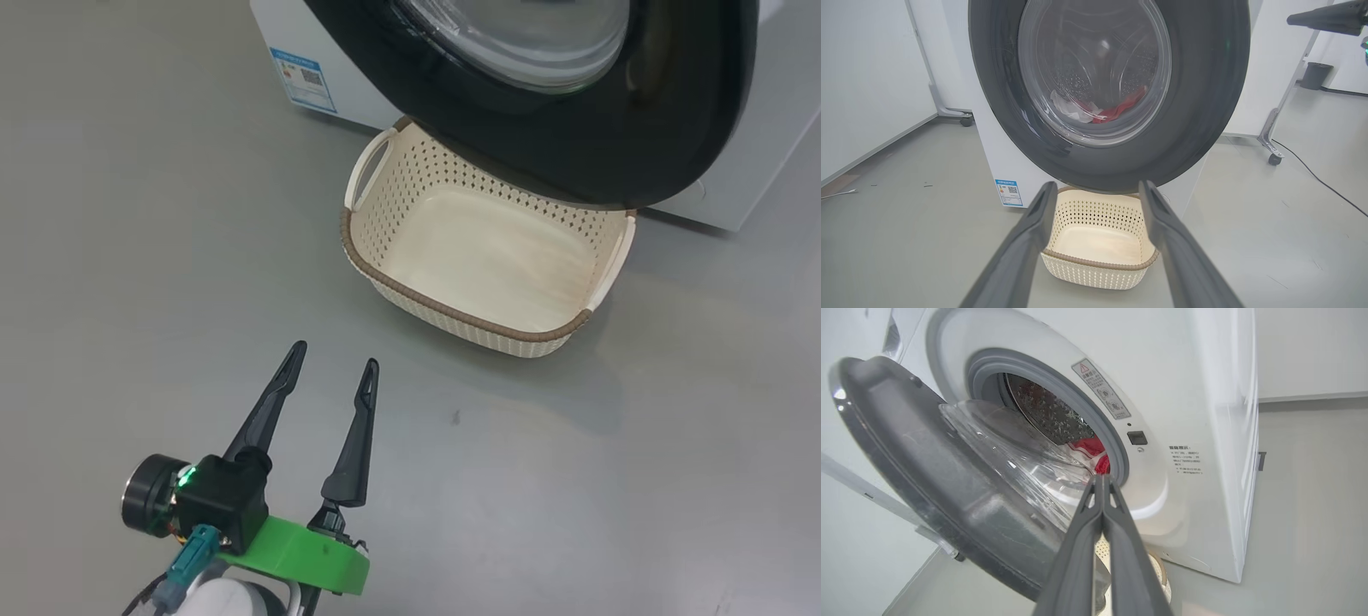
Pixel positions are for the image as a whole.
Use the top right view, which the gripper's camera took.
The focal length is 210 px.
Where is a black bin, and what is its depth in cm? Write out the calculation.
Pixel: (1314, 75)
Endpoints: (1308, 88), (1321, 64)
Apparent span = √((1321 - 1308)² + (88 - 64)²) = 27 px
True span ≈ 29.7 cm
Depth = focal length × true span / apparent span = 210 × 29.7 / 27 = 231.0 cm
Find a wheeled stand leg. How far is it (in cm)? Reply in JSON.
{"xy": [1274, 157], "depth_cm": 101.8}
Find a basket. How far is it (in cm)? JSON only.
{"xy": [1098, 265], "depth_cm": 40.1}
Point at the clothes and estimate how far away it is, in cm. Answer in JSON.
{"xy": [1114, 111], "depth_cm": 51.1}
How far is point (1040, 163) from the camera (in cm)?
49.0
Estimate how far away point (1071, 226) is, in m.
0.64
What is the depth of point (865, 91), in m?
0.78
